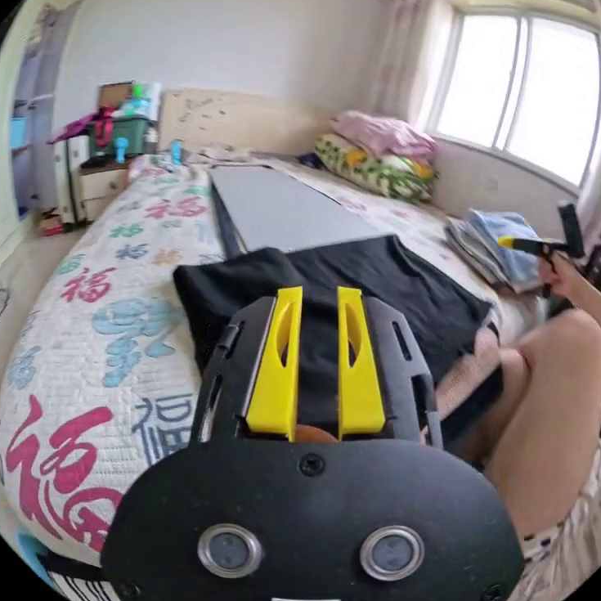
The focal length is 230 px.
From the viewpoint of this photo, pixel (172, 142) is 1.29 meters away.
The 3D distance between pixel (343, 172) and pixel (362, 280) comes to 1.51 meters.
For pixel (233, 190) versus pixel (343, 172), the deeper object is pixel (343, 172).
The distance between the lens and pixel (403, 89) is 1.36 meters.
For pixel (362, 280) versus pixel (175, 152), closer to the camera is pixel (362, 280).
